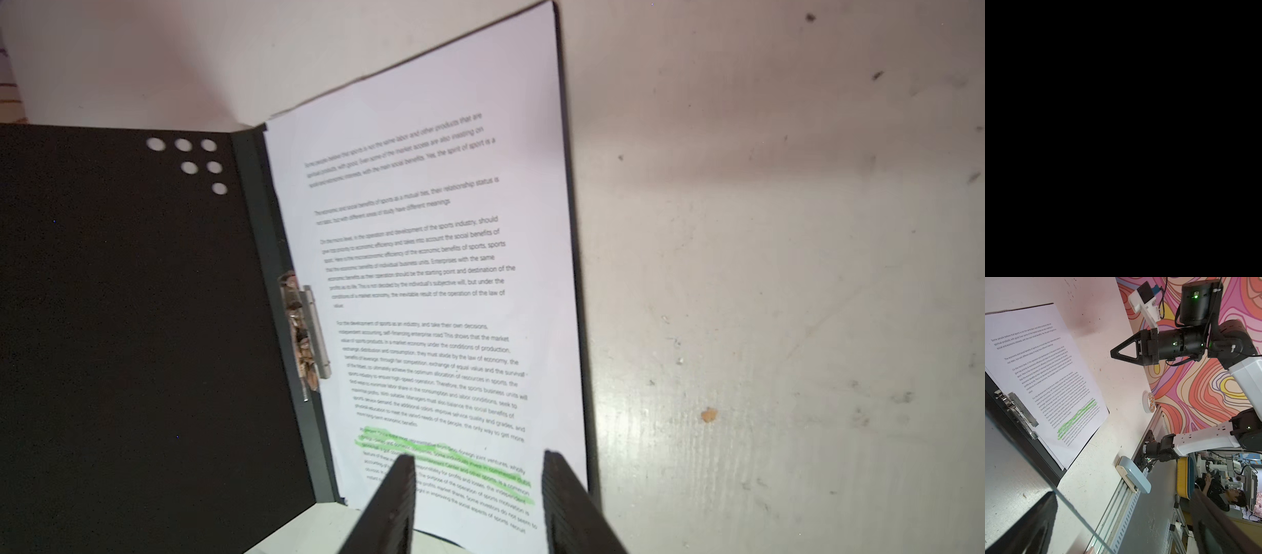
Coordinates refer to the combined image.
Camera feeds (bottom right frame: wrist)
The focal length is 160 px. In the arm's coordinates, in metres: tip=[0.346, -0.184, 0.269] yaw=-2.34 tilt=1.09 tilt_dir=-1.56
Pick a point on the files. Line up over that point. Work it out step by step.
Files: pixel (1042, 373)
Spot straight below the gripper: (985, 470)
Error right in the picture ~ 0.070 m
Error up in the picture ~ 0.178 m
Picture right, in the arm's axes = (cos(yaw), sin(yaw)) = (cos(-2.34), sin(-2.34)) = (-0.696, -0.718)
Picture up, in the arm's axes = (-sin(yaw), cos(yaw)) = (0.718, -0.696)
Move = error right * picture right + error up * picture up = 0.070 * (-0.696, -0.718) + 0.178 * (0.718, -0.696) = (0.079, -0.174) m
Goal = tip + move = (0.346, -0.184) + (0.079, -0.174) = (0.425, -0.358) m
Length of the move = sqrt(0.079**2 + (-0.174)**2) = 0.191 m
Lined up already (within 0.02 m)? 0.191 >= 0.02, so no
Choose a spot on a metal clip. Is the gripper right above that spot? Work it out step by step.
Metal clip: pixel (1020, 411)
Spot straight below the gripper: (985, 470)
Error right in the picture ~ 0.038 m
Error up in the picture ~ 0.094 m
Picture right, in the arm's axes = (cos(yaw), sin(yaw)) = (cos(-2.34), sin(-2.34)) = (-0.696, -0.718)
Picture up, in the arm's axes = (-sin(yaw), cos(yaw)) = (0.718, -0.696)
Move = error right * picture right + error up * picture up = 0.038 * (-0.696, -0.718) + 0.094 * (0.718, -0.696) = (0.041, -0.093) m
Goal = tip + move = (0.346, -0.184) + (0.041, -0.093) = (0.387, -0.277) m
Length of the move = sqrt(0.041**2 + (-0.093)**2) = 0.102 m
Lined up (within 0.02 m)? 0.102 >= 0.02, so no
